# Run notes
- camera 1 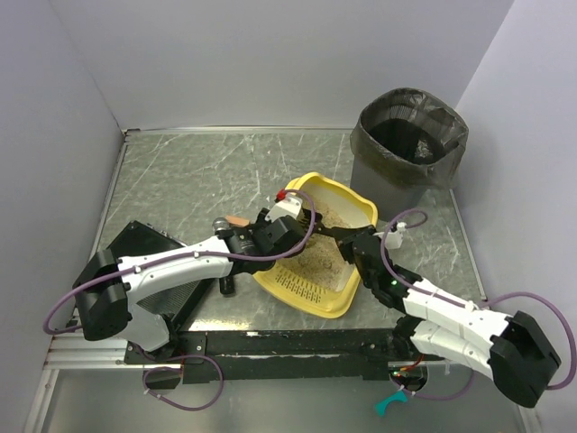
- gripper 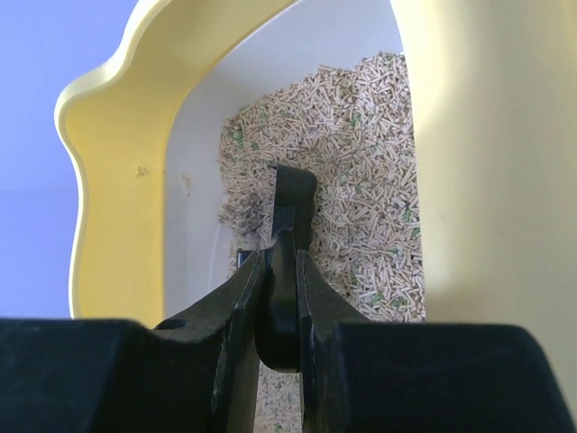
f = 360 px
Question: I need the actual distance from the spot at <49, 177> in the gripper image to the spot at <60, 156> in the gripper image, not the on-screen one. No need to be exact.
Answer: About 8 centimetres.

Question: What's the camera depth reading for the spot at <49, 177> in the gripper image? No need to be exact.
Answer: About 81 centimetres.

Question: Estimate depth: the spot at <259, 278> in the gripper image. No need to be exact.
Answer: About 11 centimetres.

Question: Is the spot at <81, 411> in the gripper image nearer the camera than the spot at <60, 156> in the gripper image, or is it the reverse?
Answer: The spot at <81, 411> in the gripper image.

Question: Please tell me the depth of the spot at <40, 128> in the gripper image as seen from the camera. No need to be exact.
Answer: About 68 centimetres.

